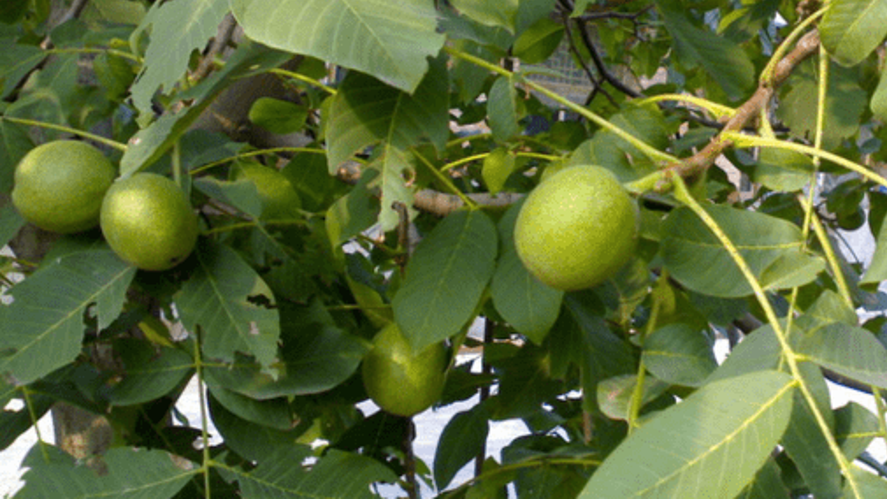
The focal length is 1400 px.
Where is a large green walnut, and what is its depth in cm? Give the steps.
Location: (576, 229)
Edge pixels: (534, 274), (619, 183)
Size in pixels = √((619 − 534)² + (274 − 183)²) = 125 px
True size ≈ 4.9 cm
Distance = focal length × true size ÷ size in pixels = 1400 × 4.9 ÷ 125 = 54.9 cm
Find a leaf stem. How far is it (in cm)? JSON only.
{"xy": [836, 160], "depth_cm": 53.7}
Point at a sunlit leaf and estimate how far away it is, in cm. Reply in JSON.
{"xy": [339, 0], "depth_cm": 51.0}
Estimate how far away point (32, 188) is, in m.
0.64
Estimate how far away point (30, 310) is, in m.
0.61
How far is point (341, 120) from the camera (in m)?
0.58
